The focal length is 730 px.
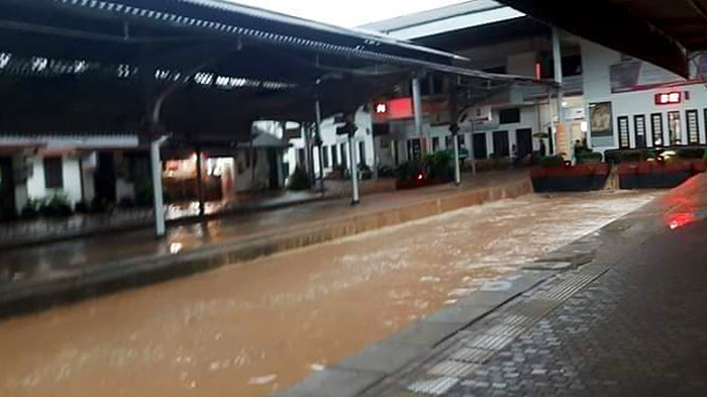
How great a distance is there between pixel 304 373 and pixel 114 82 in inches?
473

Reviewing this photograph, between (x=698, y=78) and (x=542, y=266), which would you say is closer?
(x=542, y=266)

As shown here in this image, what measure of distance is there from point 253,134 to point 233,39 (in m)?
12.4

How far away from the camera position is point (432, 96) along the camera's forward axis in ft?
111

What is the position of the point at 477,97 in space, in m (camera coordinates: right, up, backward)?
(3.93, 3.21, -23.11)

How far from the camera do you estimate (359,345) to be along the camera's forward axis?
530 cm

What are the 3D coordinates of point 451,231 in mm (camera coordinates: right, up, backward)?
(1727, -585, -12773)

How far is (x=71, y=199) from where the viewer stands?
19.9 metres

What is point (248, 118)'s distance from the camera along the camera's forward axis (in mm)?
21531

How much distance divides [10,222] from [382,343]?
14.8 meters

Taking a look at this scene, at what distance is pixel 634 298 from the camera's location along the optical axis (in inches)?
217

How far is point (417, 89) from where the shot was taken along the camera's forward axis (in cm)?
3169

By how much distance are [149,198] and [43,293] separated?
12734mm

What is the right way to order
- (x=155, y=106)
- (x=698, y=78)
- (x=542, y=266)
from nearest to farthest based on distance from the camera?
(x=542, y=266) → (x=155, y=106) → (x=698, y=78)

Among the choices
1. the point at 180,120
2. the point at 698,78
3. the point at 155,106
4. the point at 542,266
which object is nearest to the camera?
the point at 542,266

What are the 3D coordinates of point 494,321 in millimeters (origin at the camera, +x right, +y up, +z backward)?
(995, -870, -5141)

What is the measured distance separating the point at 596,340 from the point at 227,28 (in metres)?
8.53

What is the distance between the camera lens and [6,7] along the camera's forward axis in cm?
988

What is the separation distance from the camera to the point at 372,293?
746 centimetres

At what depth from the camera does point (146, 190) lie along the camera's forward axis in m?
20.7

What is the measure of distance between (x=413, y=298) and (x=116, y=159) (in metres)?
16.3

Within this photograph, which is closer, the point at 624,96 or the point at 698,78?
the point at 698,78

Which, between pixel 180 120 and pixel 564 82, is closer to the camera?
pixel 180 120
